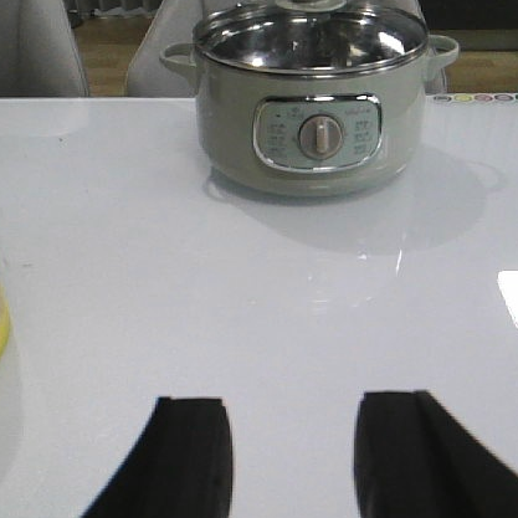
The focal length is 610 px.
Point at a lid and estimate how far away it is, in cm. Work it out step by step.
Pixel: (230, 37)
Edges: (195, 43), (427, 33)
Size in the image = sqrt((427 - 195)^2 + (43 - 33)^2) = 232 px
Real size ≈ 23.3 cm
Depth = focal length * real size / size in the image = 610 * 23.3 / 232 = 61.3 cm
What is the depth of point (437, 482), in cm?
8.9
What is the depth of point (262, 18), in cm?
67.4
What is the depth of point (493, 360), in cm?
44.8
